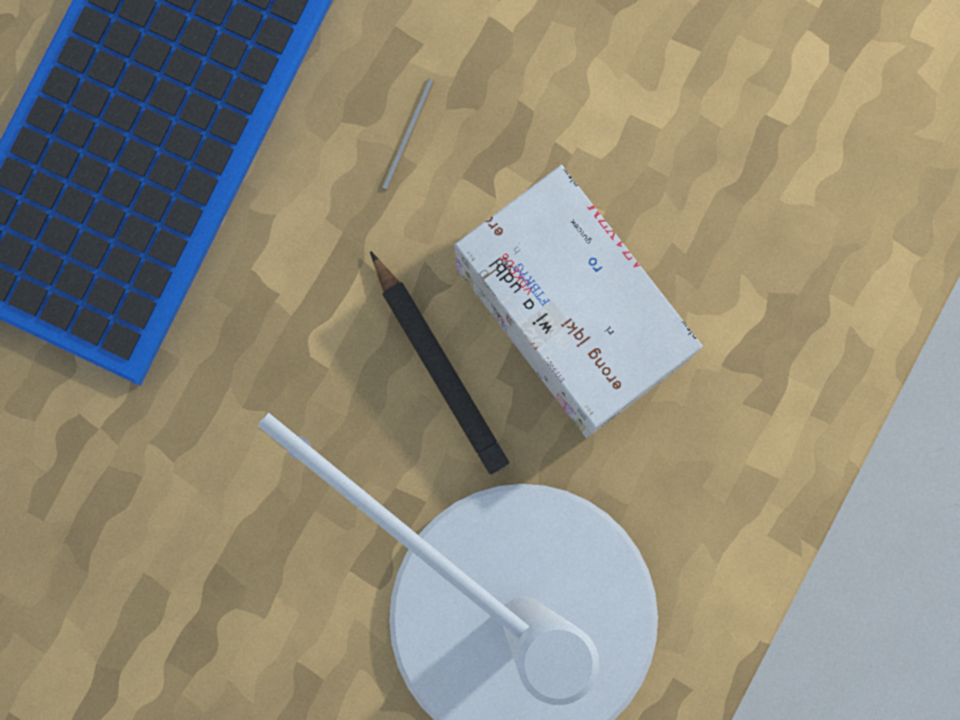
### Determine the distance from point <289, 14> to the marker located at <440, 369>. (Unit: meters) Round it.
About 0.22 m.

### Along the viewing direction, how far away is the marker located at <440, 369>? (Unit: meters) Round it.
About 0.92 m.

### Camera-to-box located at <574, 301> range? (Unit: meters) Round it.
About 0.87 m.

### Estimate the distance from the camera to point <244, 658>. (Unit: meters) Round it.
About 0.92 m.

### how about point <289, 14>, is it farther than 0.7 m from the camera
Yes.

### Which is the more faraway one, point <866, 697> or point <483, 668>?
Point <866, 697>.

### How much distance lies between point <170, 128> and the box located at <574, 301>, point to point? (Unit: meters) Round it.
About 0.25 m.

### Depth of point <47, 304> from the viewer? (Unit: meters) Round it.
About 0.93 m.

